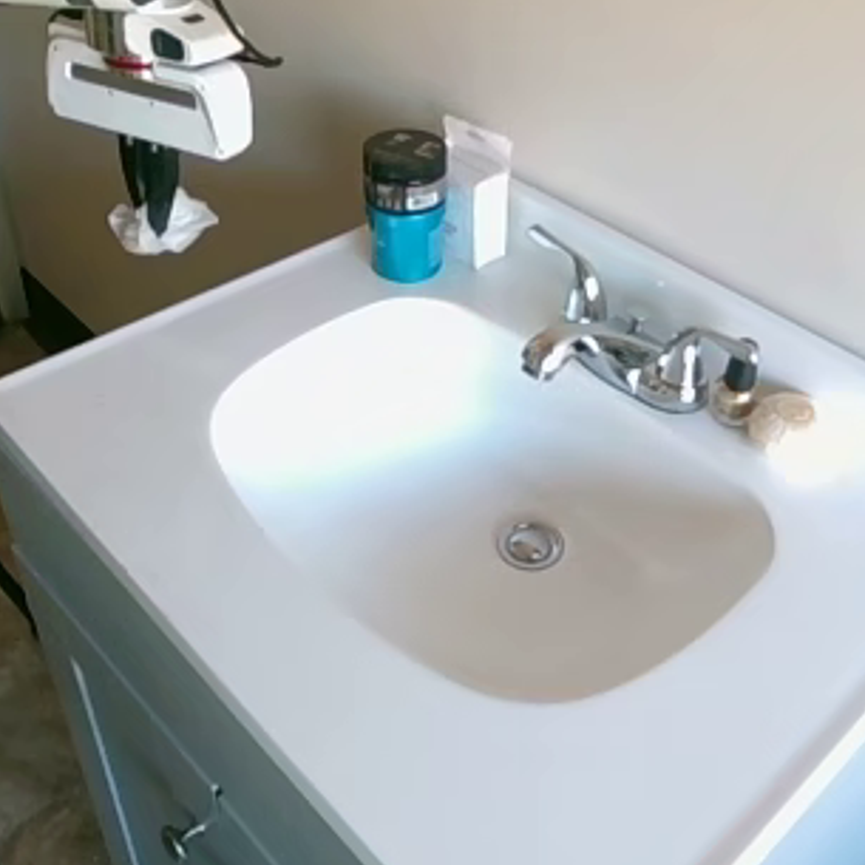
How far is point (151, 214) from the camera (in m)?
0.979
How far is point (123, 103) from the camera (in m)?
0.935
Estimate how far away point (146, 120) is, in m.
0.929
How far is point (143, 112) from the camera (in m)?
0.927
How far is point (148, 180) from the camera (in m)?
0.965
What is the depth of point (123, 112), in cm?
93.9
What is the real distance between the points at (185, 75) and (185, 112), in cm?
3.7
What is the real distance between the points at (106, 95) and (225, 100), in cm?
12.5
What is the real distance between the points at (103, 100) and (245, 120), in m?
0.133
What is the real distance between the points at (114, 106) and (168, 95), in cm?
6.4
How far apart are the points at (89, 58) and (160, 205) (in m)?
0.137
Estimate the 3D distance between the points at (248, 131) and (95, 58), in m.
0.146
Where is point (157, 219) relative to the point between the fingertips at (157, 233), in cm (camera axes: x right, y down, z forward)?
0.6, -1.1, -2.0
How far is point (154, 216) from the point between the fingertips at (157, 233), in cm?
2.7
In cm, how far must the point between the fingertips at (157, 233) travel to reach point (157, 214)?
3.0
